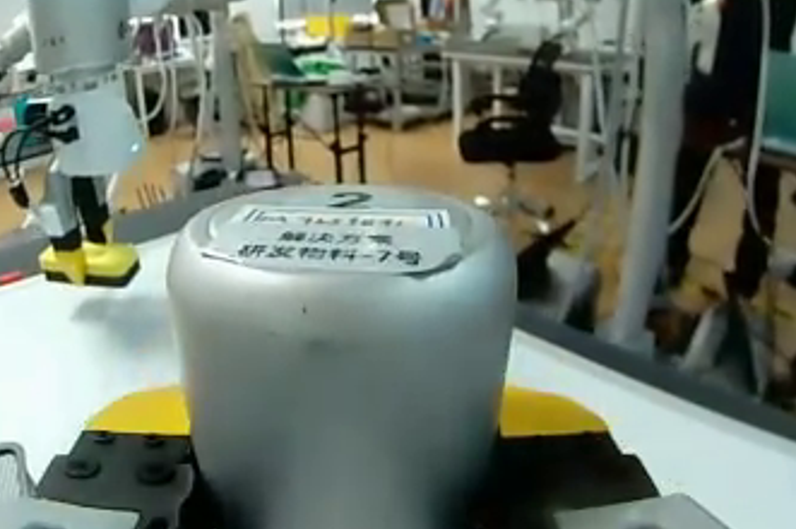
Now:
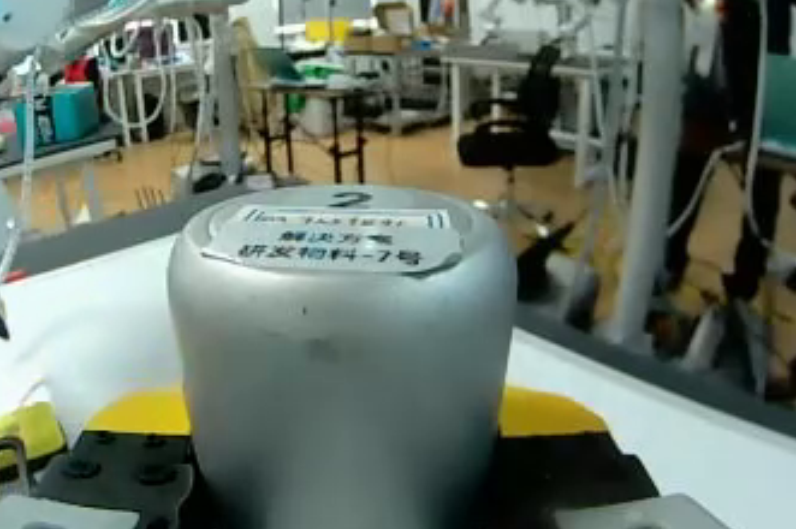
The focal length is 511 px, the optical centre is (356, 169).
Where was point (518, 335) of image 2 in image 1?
[518, 336]
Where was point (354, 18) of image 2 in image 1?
[355, 13]
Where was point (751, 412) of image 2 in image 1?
[750, 414]
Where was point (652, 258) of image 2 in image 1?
[654, 255]
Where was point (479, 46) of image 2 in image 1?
[480, 42]
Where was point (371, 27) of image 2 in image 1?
[372, 22]
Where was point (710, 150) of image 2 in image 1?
[712, 147]
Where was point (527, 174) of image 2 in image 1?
[528, 170]
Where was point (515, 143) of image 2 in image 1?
[516, 139]
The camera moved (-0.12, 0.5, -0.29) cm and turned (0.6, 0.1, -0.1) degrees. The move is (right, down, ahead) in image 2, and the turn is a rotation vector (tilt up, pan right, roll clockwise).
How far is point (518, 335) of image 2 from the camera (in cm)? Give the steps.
Same point in image 1: (518, 336)
Lens distortion: too large to triangulate
Depth ≈ 43.3 cm
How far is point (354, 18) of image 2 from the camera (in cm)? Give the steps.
Same point in image 1: (355, 13)
Lens distortion: small
With the camera's turn undone = (355, 13) rotated by (-0.6, -0.1, 0.1) degrees = (354, 19)
Shift in y = 19 − 18 = 1 px, too small to triangulate
Depth ≈ 521.3 cm
